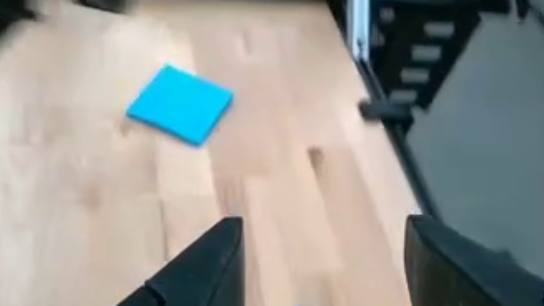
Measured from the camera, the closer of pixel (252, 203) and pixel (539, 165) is pixel (252, 203).
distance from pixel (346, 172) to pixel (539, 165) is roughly 1599 millimeters
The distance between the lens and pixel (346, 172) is 505 millimeters.
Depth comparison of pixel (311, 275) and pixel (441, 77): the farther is pixel (441, 77).
